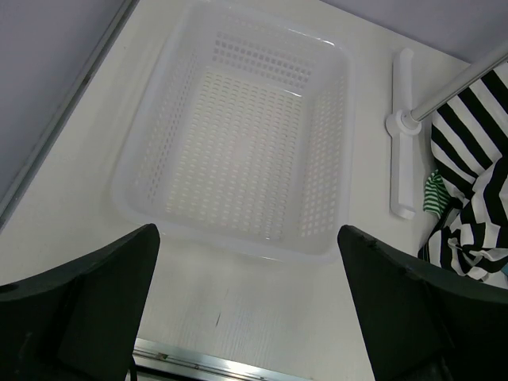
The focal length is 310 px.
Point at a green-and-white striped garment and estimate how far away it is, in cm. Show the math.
Location: (436, 198)
Opposite edges: (425, 187), (449, 199)
Apparent size = √((449 - 425)² + (199 - 187)²) = 27 px
Physical size ≈ 4.6 cm
Distance = focal length · physical size / apparent size = 310 · 4.6 / 27 = 52.8 cm
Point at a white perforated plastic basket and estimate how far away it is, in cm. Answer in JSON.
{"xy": [235, 160], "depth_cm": 47.1}
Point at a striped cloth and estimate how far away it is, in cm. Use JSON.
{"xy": [468, 242], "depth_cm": 44.9}
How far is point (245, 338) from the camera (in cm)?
39.2
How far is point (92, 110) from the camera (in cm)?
44.8
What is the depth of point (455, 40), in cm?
67.9
